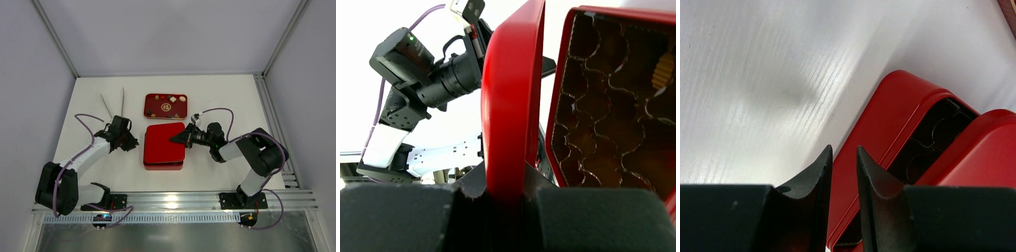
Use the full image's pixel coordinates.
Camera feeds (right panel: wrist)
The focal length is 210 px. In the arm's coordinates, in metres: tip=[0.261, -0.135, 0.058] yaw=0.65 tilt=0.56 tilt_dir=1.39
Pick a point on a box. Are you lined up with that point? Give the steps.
Box: at (884, 126)
Going straight down, the gripper lands at: (822, 124)
Offset right in the picture: about 0.042 m
Offset up in the picture: about 0.007 m
Picture right, in the arm's axes = (cos(yaw), sin(yaw)) = (cos(0.65), sin(0.65)) = (0.796, 0.605)
Picture up, in the arm's axes = (-sin(yaw), cos(yaw)) = (-0.605, 0.796)
Move = offset right * picture right + offset up * picture up = 0.042 * (0.796, 0.605) + 0.007 * (-0.605, 0.796) = (0.029, 0.031) m
Goal = tip + move = (0.261, -0.135) + (0.029, 0.031) = (0.290, -0.104) m
Distance to move = sqrt(0.029^2 + 0.031^2) = 0.042 m
Lined up (within 0.02 m)? 0.042 >= 0.02, so no
